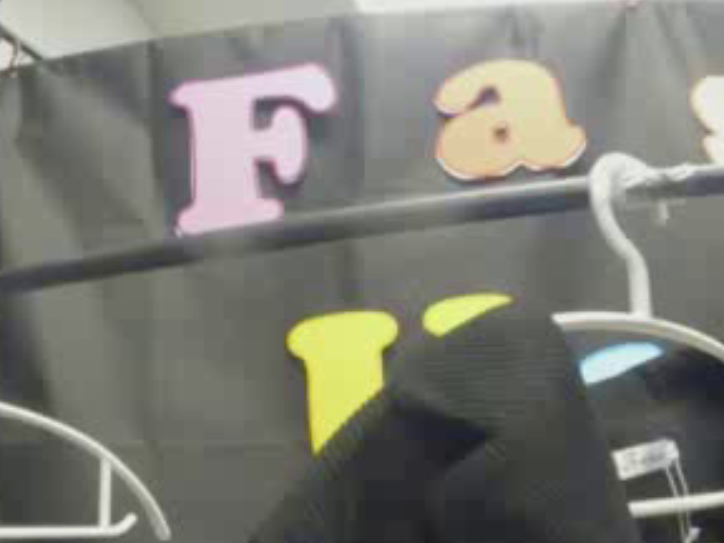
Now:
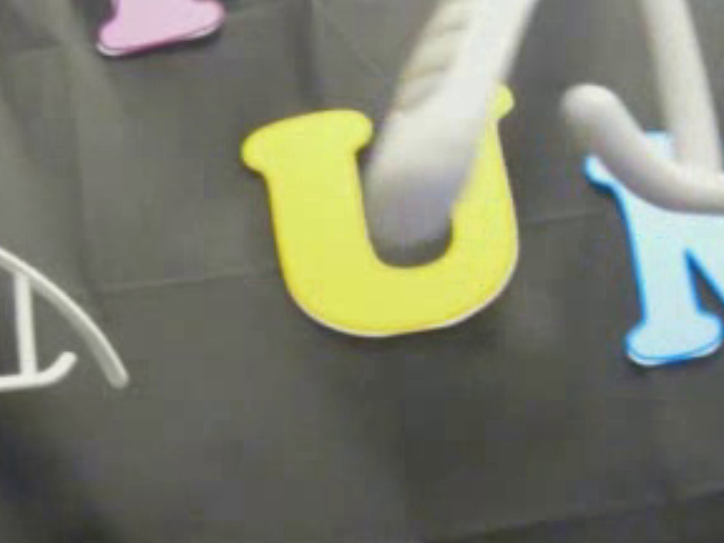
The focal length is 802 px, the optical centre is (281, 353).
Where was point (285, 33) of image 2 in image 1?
[333, 236]
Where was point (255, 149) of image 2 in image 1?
[299, 338]
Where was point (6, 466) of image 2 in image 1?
out of view
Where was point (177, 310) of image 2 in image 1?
[218, 471]
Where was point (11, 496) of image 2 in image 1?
out of view
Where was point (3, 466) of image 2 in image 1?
out of view
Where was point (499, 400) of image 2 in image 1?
out of view
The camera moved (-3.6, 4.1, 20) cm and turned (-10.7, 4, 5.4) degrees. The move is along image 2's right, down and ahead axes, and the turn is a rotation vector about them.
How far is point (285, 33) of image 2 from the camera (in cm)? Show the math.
In image 1: (333, 236)
Lens distortion: too large to triangulate
Depth by eye ≈ 98.1 cm
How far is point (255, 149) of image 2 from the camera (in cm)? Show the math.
In image 1: (299, 338)
Lens distortion: too large to triangulate
Depth by eye ≈ 96.8 cm
